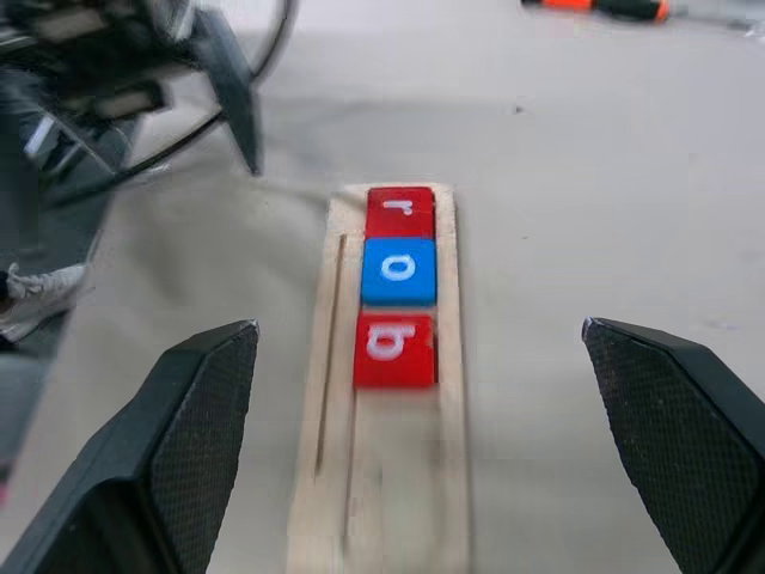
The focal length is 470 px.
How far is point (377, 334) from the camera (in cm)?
19.0
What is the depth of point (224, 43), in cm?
17.9
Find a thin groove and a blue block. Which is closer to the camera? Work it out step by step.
Thin groove: pixel (343, 238), depth ≈ 22.8 cm
Blue block: pixel (399, 266), depth ≈ 20.5 cm
Comparison: 20.5 < 22.8
Closer: blue block
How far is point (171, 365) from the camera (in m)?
0.07
